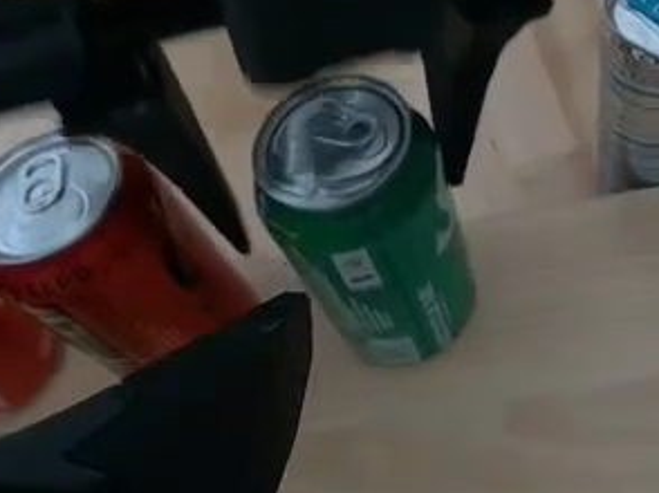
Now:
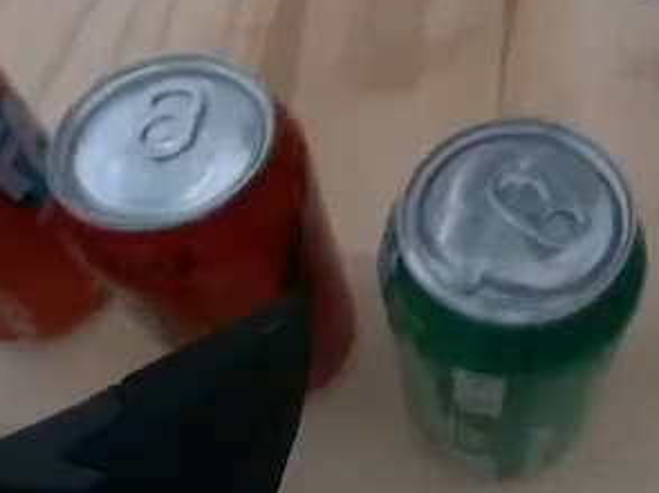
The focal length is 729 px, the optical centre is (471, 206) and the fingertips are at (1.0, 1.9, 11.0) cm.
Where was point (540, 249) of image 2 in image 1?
[354, 151]
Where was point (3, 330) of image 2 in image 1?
out of view
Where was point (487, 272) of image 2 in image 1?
[325, 179]
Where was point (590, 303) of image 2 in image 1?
[397, 166]
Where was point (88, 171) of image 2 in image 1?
out of view
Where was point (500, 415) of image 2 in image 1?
[382, 283]
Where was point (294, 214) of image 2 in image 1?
[157, 218]
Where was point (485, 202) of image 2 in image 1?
[309, 138]
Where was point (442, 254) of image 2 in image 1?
[292, 179]
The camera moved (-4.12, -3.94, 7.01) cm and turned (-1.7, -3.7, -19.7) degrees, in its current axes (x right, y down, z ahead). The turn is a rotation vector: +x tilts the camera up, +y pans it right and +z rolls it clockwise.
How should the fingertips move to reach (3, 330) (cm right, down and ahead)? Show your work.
Match in image 1: out of view, so can't triangulate
Depth ~ 26.0 cm
Right of the camera ~ -16.9 cm
Down from the camera ~ 4.5 cm
Offset = (right, down, depth) - fingertips = (-16.9, 4.5, 26.0) - (1.0, 1.9, 11.0) = (-17.9, 2.6, 15.0) cm
Would the fingertips close on that exact spot? no
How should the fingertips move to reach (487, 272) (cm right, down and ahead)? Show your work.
Match in image 1: (325, 179)
Lens distortion: small
Corrected for the turn = (325, 179) rotated by (1.7, 3.7, 19.7) degrees = (393, 119)
Shift in y = 119 - 272 = -153 px
Pixels from centre = 119 - 206 = -87 px
Depth = (focal length * move down - pixels from centre * move ahead) / shift = (729 * (-3.94) - (-87) * 7.01) / (-153) = (-2872.26 - (-609.87)) / (-153) = -2262.39 / (-153) = 14.8 cm
Right of the camera = (x - centre x) * depth / focal length = (487 - 471) * 14.8 / 729 = 0.3 cm
Down from the camera = (y - centre y) * depth / focal length = (272 - 206) * 14.8 / 729 = 1.3 cm
Offset = (right, down, depth) - fingertips = (0.3, 1.3, 14.8) - (1.0, 1.9, 11.0) = (-0.7, -0.6, 3.8) cm
Would the fingertips close on that exact spot? no
